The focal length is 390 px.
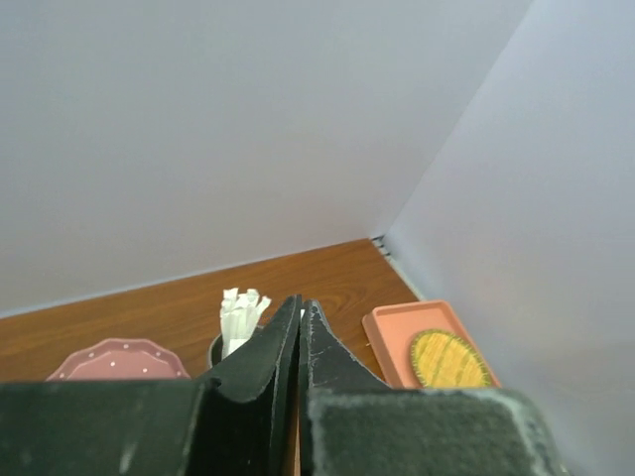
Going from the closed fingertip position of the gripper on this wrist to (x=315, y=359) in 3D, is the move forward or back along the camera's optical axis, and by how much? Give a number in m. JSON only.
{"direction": "back", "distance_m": 0.062}

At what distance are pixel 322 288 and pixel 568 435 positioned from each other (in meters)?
0.58

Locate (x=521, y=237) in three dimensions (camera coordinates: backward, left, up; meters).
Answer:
(-0.788, -0.405, 0.008)

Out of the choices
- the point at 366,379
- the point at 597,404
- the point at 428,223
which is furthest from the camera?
the point at 428,223

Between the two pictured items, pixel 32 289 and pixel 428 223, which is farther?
pixel 428 223

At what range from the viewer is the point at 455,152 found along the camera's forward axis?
87.6cm

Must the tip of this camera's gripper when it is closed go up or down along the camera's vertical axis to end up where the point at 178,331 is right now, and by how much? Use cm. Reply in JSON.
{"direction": "down", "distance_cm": 12.9}

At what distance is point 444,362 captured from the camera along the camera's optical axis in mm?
783

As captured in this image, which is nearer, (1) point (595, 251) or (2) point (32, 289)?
(2) point (32, 289)

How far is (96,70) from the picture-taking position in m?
0.41

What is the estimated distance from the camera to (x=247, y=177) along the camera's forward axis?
0.65 metres

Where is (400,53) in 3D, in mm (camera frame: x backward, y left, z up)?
(-629, -125, 308)

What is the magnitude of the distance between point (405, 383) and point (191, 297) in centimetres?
42.5

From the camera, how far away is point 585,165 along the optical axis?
2.232 ft

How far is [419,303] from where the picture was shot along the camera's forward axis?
0.87 meters

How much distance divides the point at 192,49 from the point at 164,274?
406 millimetres

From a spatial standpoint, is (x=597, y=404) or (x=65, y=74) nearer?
(x=65, y=74)

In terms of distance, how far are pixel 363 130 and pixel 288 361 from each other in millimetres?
678

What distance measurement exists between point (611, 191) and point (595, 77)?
19.6 centimetres

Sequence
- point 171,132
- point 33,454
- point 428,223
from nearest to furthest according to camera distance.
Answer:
1. point 33,454
2. point 171,132
3. point 428,223

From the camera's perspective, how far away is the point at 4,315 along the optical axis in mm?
571

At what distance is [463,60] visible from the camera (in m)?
0.73

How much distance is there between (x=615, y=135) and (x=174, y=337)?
2.668ft

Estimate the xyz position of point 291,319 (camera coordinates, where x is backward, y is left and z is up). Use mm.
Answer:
(-114, 10, -23)

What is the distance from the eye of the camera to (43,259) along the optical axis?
54.5 centimetres

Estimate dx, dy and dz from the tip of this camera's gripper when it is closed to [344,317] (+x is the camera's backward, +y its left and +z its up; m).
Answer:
(-0.660, -0.052, -0.135)

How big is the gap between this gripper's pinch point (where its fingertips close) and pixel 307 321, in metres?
0.03
